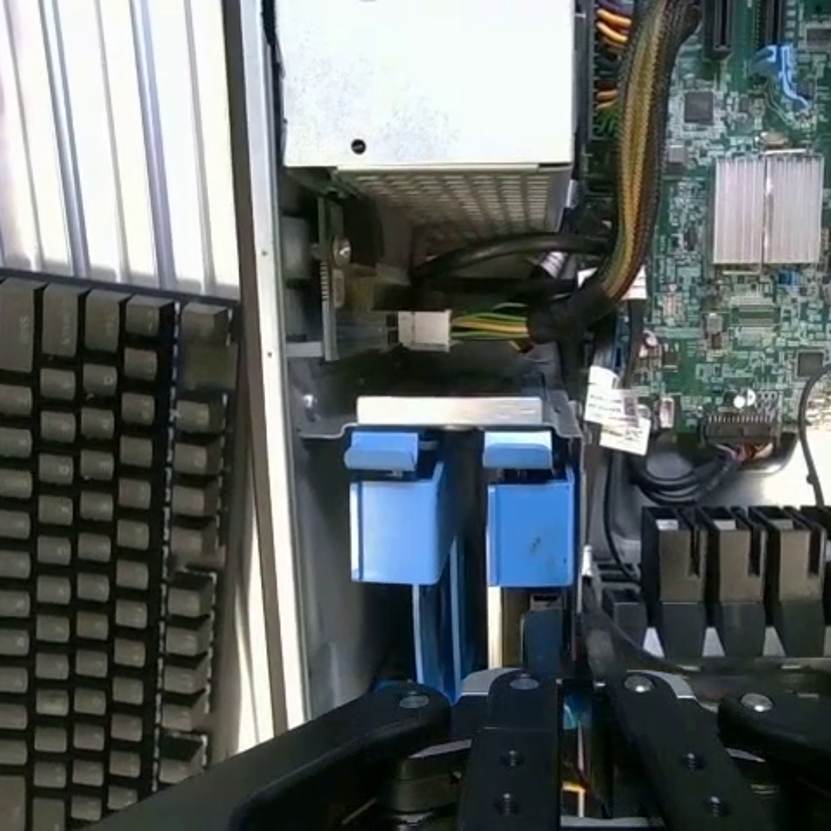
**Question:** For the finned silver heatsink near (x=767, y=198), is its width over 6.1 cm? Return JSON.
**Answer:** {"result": false}

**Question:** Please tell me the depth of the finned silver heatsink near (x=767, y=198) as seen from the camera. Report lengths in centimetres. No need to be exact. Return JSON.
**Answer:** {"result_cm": 28}

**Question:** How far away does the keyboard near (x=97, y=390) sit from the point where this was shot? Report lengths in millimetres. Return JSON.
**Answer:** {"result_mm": 293}

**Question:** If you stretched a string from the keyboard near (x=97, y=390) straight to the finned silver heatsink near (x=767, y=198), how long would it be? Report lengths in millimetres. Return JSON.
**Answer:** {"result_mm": 296}

